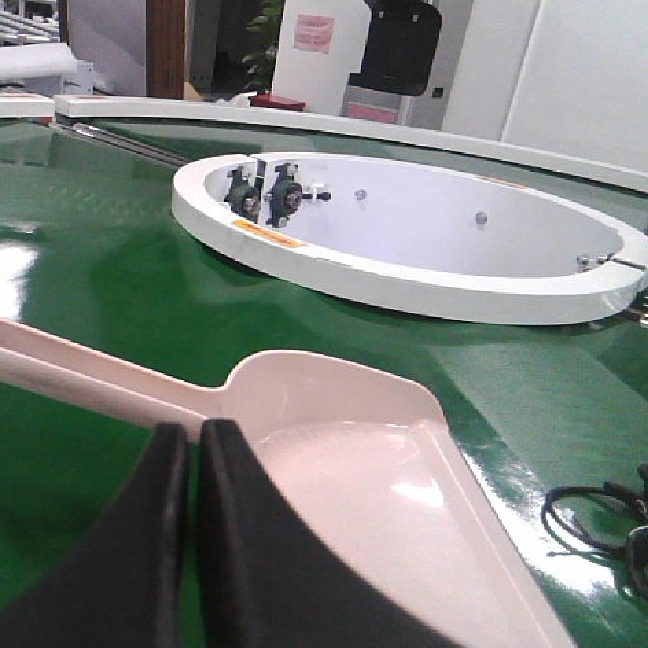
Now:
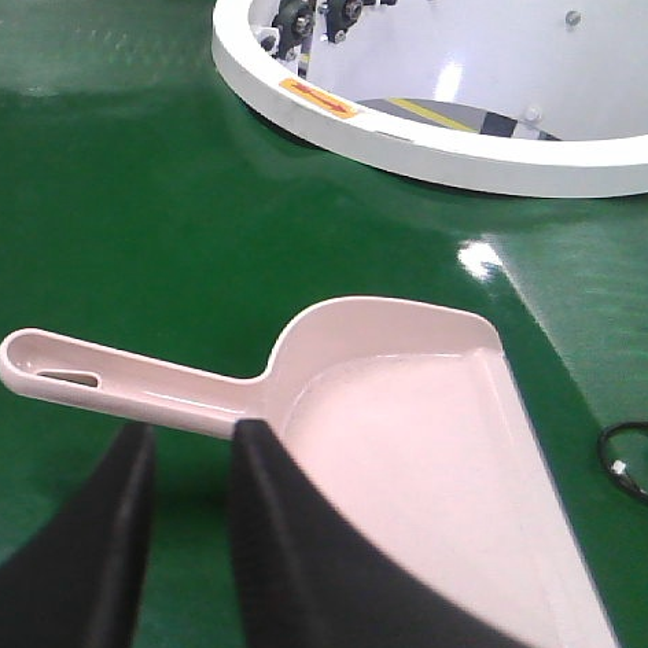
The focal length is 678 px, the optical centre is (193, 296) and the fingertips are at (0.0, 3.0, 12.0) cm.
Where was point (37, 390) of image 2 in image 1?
[1, 367]
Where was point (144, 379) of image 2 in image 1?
[108, 376]
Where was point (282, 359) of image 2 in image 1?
[240, 381]
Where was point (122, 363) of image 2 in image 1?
[87, 357]
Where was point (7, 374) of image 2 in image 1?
out of view
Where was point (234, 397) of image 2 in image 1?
[196, 401]
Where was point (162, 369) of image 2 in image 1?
[125, 369]
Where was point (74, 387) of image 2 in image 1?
[39, 366]
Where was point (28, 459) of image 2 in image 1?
out of view
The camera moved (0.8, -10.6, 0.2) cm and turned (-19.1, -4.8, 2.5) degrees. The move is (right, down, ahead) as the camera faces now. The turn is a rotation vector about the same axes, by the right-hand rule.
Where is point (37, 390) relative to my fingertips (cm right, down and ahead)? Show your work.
Match in image 1: (1, 367)
Lens distortion: small
With the camera's turn undone = (1, 367) rotated by (19.1, 4.8, -2.5) degrees = (57, 146)
Shift in y = 146 - 390 = -244 px
Pixels from centre = 146 - 296 = -150 px
Depth = (focal length × move down - pixels from centre × move ahead) / shift = (678 × (-10.6) - (-150) × 0.2) / (-244) = (-7186.8 - (-30)) / (-244) = -7156.8 / (-244) = 29.3 cm
Right of the camera = (x - centre x) × depth / focal length = (37 - 193) × 29.3 / 678 = -6.7 cm
Down from the camera = (y - centre y) × depth / focal length = (390 - 296) × 29.3 / 678 = 4.1 cm
From the fingertips = (right, down, depth) - fingertips = (-6.7, 4.1, 29.3) - (0.0, 3.0, 12.0) = (-6.7, 1.1, 17.3) cm
Between the fingers? no
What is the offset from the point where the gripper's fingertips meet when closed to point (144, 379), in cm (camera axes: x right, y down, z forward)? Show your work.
Match in image 1: (108, 376)
Lens distortion: small
With the camera's turn undone = (108, 376) rotated by (19.1, 4.8, -2.5) degrees = (163, 150)
Shift in y = 150 - 379 = -229 px
Pixels from centre = 150 - 296 = -146 px
Depth = (focal length × move down - pixels from centre × move ahead) / shift = (678 × (-10.6) - (-146) × 0.2) / (-229) = (-7186.8 - (-29.2)) / (-229) = -7157.6 / (-229) = 31.3 cm
Right of the camera = (x - centre x) × depth / focal length = (144 - 193) × 31.3 / 678 = -2.3 cm
Down from the camera = (y - centre y) × depth / focal length = (379 - 296) × 31.3 / 678 = 3.8 cm
From the fingertips = (right, down, depth) - fingertips = (-2.3, 3.8, 31.3) - (0.0, 3.0, 12.0) = (-2.3, 0.8, 19.3) cm
Between the fingers? no
